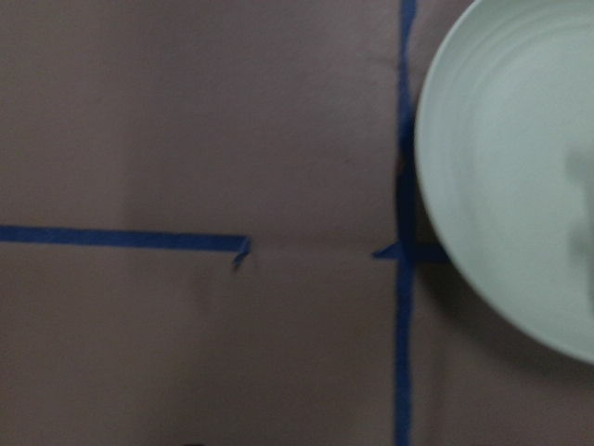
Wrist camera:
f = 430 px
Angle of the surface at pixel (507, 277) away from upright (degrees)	59
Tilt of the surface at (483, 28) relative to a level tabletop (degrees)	40
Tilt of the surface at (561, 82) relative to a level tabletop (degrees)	1
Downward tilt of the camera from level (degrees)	86
